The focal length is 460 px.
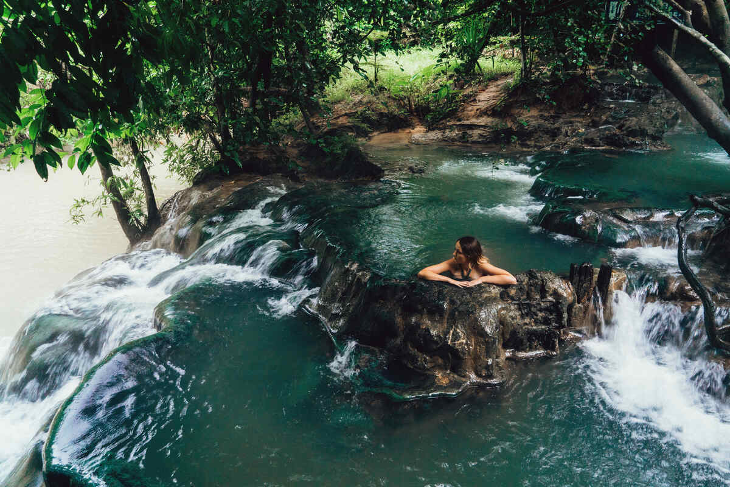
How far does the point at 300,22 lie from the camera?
19.9 ft

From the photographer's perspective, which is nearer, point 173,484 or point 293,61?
point 173,484

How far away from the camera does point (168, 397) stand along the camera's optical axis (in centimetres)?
392

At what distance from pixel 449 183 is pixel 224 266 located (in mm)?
4798

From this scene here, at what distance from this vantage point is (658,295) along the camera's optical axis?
15.9 feet

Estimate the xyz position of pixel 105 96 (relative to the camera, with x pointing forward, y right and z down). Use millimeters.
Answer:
(1829, -1041, -589)

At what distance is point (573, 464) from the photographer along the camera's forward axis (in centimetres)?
341

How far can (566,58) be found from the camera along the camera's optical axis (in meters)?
4.81

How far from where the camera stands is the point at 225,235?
23.1 ft

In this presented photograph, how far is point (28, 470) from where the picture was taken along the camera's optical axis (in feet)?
11.3

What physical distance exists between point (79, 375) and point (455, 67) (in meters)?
5.21

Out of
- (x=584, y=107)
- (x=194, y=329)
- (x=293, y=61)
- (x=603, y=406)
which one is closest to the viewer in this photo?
(x=603, y=406)

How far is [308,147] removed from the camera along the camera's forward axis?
1071 cm

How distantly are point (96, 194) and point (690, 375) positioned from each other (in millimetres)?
15055

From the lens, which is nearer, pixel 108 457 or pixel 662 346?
pixel 108 457

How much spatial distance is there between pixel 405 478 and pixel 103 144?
2861 mm

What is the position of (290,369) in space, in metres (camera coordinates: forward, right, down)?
(4.39, -0.72, 1.21)

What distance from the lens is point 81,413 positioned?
11.6 feet

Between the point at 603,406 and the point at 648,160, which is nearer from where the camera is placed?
the point at 603,406

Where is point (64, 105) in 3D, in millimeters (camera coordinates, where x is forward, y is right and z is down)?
(1675, -1103, -506)

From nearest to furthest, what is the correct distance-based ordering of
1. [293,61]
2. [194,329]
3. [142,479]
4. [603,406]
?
[142,479] < [603,406] < [194,329] < [293,61]

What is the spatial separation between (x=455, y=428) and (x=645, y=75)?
15287 mm

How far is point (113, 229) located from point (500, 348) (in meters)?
10.6
